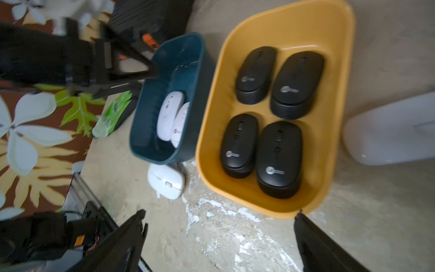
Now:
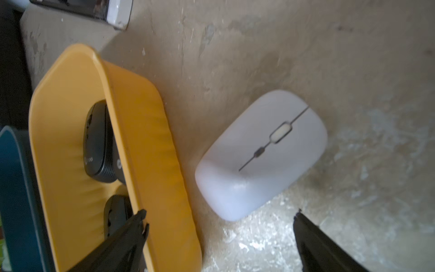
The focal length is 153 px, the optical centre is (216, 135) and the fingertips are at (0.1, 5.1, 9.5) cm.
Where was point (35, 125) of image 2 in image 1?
[230, 40]
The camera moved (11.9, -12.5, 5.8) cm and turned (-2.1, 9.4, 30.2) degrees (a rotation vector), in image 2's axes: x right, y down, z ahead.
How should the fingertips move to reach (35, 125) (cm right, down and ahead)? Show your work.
In image 1: (230, 40)
Lens distortion: small
With the camera's turn undone = (230, 40) rotated by (2.1, -9.4, -30.2) degrees = (152, 43)
Parallax in x = 152 − 35 = 117 px
Pixels from centre = 152 − 216 = -64 px
Depth = (focal length × move right − pixels from centre × move ahead) / parallax = (153 × 11.9 − (-64) × 5.8) / 117 = (1820.7 − (-371.2)) / 117 = 2191.9 / 117 = 18.7 cm
Right of the camera = (x − centre x) × depth / focal length = (35 − 216) × 18.7 / 153 = -22.1 cm
Down from the camera = (y − centre y) × depth / focal length = (125 − 135) × 18.7 / 153 = -1.2 cm
Offset = (right, down, depth) − fingertips = (-22.1, -1.2, 18.7) − (0.1, 5.1, 9.5) = (-22.2, -6.3, 9.2) cm
Between the fingers? no
